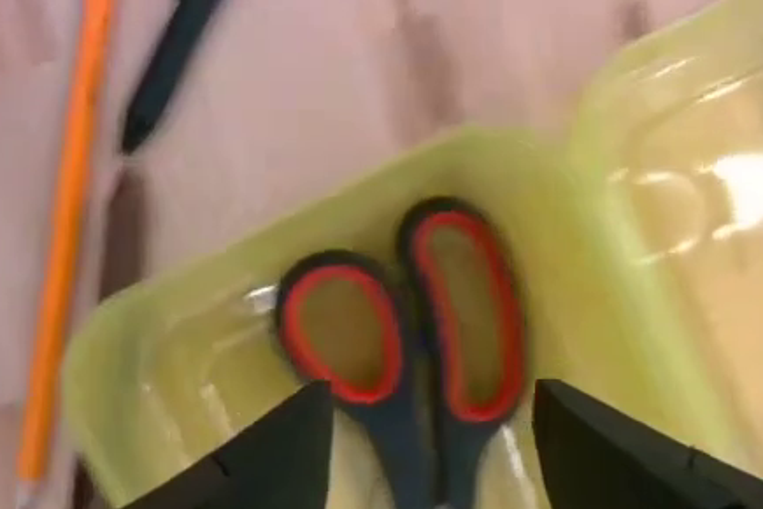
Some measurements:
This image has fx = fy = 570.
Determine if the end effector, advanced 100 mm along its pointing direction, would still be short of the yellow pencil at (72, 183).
no

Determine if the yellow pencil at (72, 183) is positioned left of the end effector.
yes

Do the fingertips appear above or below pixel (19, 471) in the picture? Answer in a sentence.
The fingertips appear above pixel (19, 471) in the picture.

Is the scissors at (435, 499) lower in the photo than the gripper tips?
Yes.

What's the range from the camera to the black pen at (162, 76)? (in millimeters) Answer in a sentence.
Looking through the camera, the black pen at (162, 76) is about 169 mm away.

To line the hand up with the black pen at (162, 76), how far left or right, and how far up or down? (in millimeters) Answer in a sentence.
To face the black pen at (162, 76) head-on, the hand should translate 80 mm left and 63 mm up.

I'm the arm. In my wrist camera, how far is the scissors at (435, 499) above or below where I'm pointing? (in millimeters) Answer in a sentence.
In end-effector coordinates, the vertical delta from the gripper's pointing axis to the scissors at (435, 499) is 59 mm down.

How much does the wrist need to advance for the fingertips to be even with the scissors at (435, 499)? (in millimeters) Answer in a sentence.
Depth-wise, along the approach, the scissors at (435, 499) lie in front of the fingers by 50 mm.

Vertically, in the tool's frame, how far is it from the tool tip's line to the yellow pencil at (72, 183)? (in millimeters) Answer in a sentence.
Relative to where the jaws point in the wrist view, the yellow pencil at (72, 183) is 33 mm up.

